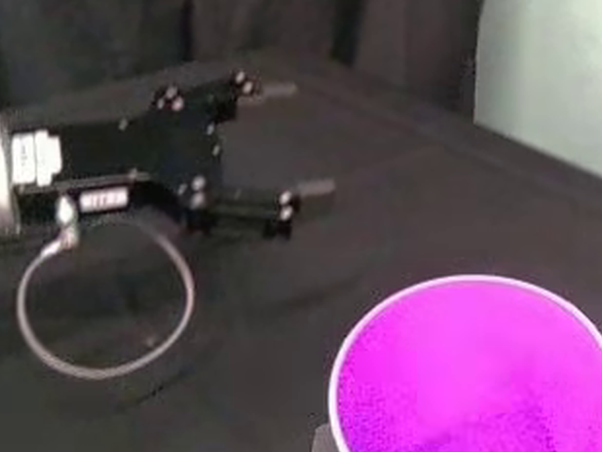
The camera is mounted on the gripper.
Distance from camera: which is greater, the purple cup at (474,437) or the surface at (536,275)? My answer is the surface at (536,275).
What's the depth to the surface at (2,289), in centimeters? 52.9 centimeters.
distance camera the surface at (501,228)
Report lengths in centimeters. It's roughly 53.5 centimeters from the lens.
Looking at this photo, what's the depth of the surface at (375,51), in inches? Looks like 37.4 inches.
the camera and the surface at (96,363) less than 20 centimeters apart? no
